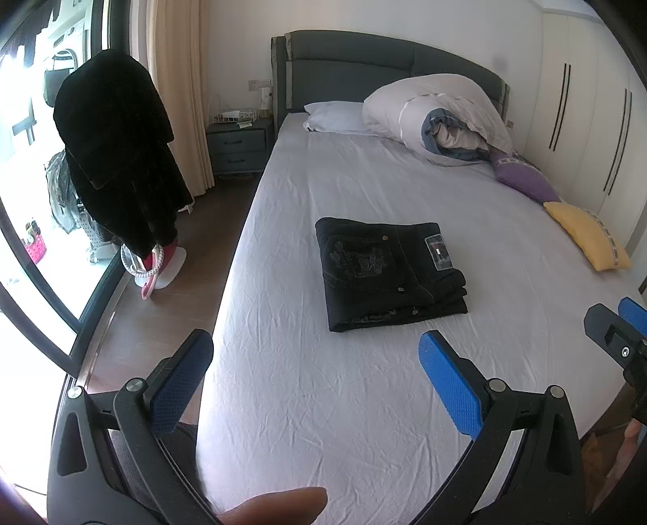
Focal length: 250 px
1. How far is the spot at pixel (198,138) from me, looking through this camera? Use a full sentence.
Measured from the camera, the spot at pixel (198,138) is 1506 millimetres away.
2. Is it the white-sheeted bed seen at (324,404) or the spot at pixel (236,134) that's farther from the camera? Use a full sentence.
Comparing the spot at pixel (236,134) and the white-sheeted bed seen at (324,404), the more distant object is the spot at pixel (236,134).
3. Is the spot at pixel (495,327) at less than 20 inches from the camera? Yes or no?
yes
